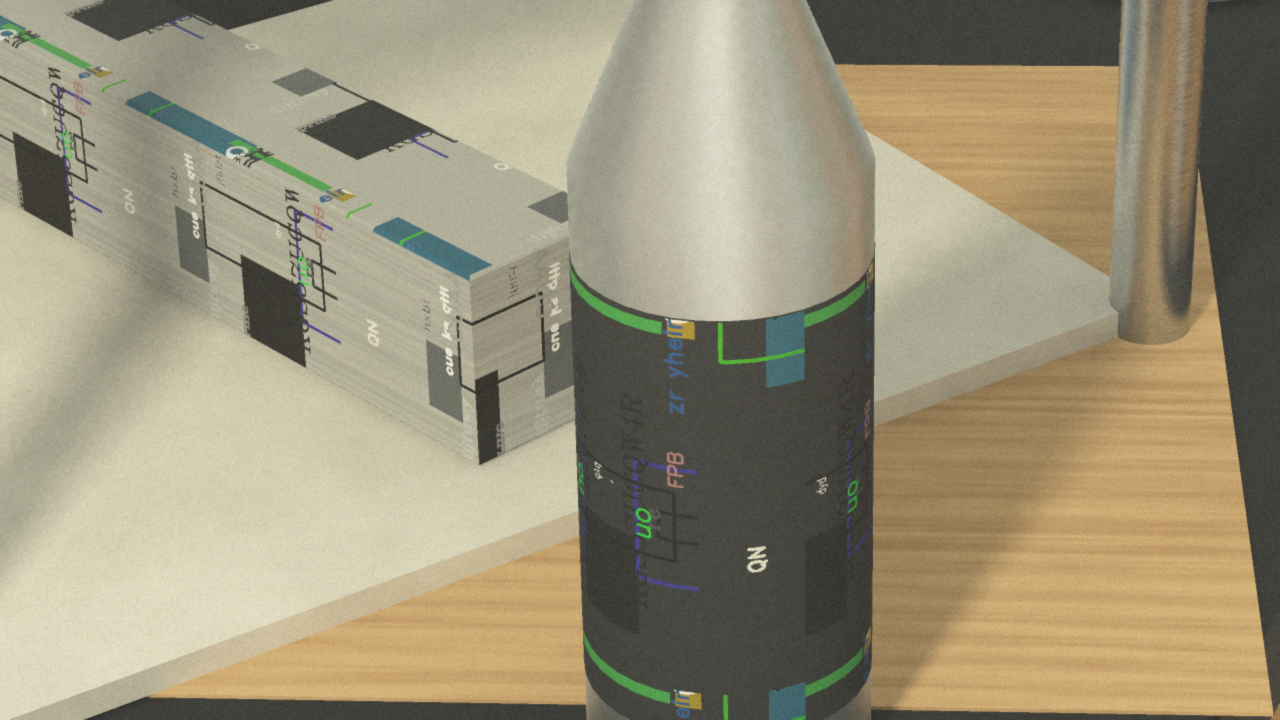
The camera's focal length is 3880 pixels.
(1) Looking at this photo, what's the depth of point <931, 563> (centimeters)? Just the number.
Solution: 77
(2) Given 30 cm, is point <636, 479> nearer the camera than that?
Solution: No.
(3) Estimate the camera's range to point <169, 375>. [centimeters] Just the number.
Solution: 83
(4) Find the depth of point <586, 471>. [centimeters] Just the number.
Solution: 68
